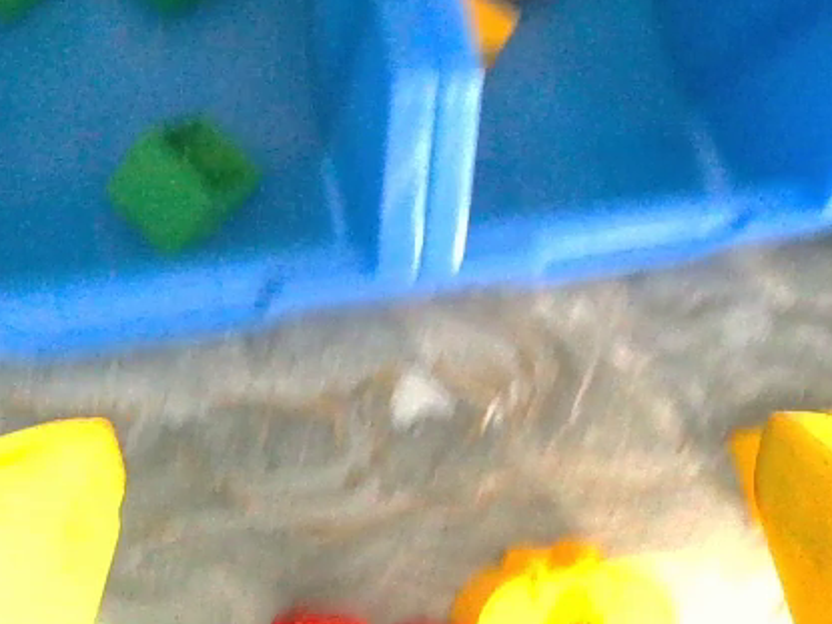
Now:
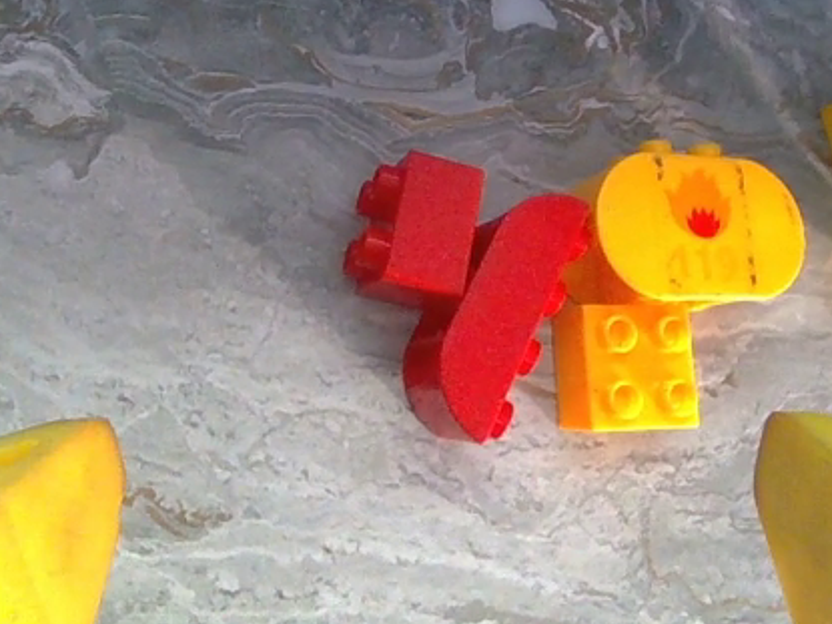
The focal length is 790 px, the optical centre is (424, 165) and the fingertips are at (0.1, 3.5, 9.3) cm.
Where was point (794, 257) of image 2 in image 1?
out of view
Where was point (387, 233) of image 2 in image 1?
out of view
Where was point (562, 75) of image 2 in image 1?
[460, 459]
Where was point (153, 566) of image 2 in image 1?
out of view
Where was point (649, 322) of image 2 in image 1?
out of view
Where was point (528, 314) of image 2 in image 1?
out of view
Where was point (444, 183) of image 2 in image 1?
out of view
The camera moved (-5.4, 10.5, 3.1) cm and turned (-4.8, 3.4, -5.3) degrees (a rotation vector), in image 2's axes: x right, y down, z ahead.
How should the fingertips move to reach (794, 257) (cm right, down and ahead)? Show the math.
In image 1: out of view, so can't triangulate
Depth ~ 21.0 cm
Right of the camera = (x - centre x) * depth / focal length = (794 - 424) * 21.0 / 790 = 9.8 cm
Down from the camera = (y - centre y) * depth / focal length = (257 - 165) * 21.0 / 790 = 2.4 cm
Offset = (right, down, depth) - fingertips = (9.8, 2.4, 21.0) - (0.1, 3.5, 9.3) = (9.7, -1.1, 11.7) cm
If I closed now, would that point be between the fingertips? no
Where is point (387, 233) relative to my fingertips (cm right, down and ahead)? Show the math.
In image 1: out of view, so can't triangulate
Depth ~ 18.4 cm
Right of the camera = (x - centre x) * depth / focal length = (387 - 424) * 18.4 / 790 = -0.9 cm
Down from the camera = (y - centre y) * depth / focal length = (233 - 165) * 18.4 / 790 = 1.6 cm
Offset = (right, down, depth) - fingertips = (-0.9, 1.6, 18.4) - (0.1, 3.5, 9.3) = (-1.0, -1.9, 9.1) cm
If I closed now, would that point be between the fingertips? no
